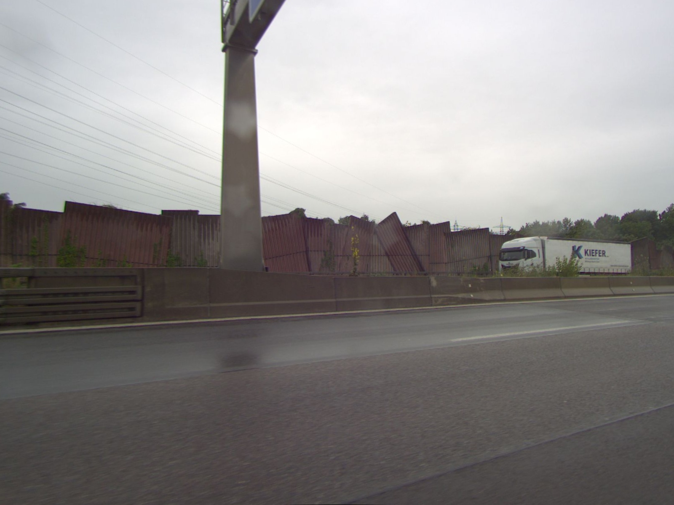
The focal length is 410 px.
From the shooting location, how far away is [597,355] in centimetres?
630

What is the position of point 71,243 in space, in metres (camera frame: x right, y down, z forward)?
(-17.13, -0.59, 26.86)

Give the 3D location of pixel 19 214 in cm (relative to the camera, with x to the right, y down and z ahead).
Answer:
(-1976, -227, 2586)

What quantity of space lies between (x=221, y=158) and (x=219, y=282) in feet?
11.6

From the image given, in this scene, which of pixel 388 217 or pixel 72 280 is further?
pixel 388 217

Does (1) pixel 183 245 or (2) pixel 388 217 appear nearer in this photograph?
(1) pixel 183 245

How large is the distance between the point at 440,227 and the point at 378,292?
31347 millimetres

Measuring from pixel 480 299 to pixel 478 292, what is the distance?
2.63 feet

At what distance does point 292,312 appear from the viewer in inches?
416

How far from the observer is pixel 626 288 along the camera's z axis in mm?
19230

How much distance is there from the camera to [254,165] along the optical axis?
39.9ft

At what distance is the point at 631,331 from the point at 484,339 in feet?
12.0

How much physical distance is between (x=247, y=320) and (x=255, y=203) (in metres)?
4.17

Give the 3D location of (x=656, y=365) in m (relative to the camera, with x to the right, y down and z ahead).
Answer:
(4.50, 1.53, 5.81)

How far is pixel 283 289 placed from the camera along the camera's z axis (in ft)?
36.4

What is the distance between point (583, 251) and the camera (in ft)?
125

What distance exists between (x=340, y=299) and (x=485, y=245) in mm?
36943

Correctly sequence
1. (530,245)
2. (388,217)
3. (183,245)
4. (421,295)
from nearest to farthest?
(421,295), (183,245), (530,245), (388,217)

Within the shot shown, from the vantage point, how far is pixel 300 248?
113ft

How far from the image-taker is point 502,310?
11.3m

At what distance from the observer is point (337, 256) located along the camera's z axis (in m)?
36.3

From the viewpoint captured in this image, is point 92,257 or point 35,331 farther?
point 92,257

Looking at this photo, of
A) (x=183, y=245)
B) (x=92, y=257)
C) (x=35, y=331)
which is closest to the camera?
(x=35, y=331)
